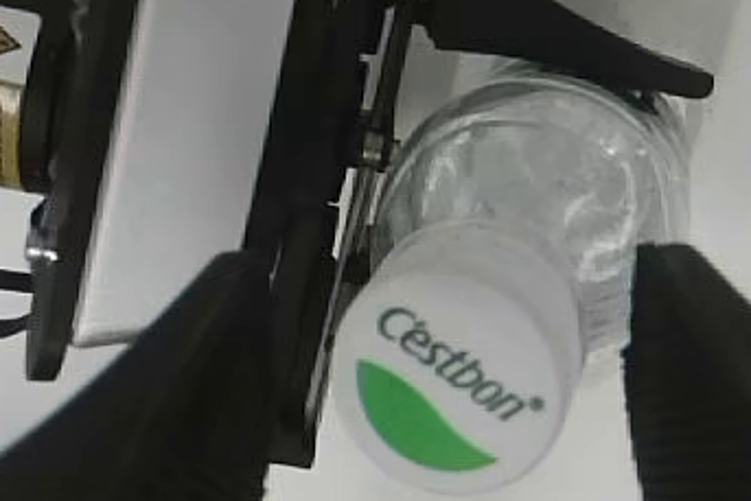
Prompt: For the log: distance between the white cap located at (456, 351) and the bottle located at (520, 197)? Use m.
Response: 0.068 m.

Prompt: Planning a pinch grasp on the white cap: how wide is it? Use m.
Response: 0.029 m.

Prompt: Seen from the camera, which is farther off, the white cap or the bottle?
Response: The bottle.

